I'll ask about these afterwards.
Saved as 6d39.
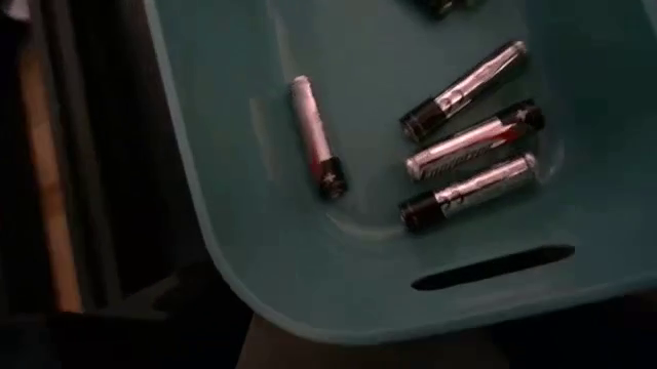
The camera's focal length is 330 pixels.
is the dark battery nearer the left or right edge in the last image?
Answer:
right
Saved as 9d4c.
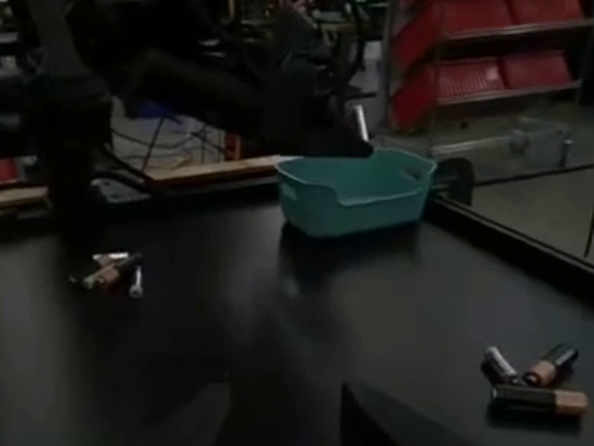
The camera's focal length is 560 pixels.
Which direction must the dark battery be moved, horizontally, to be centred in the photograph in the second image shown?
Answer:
left
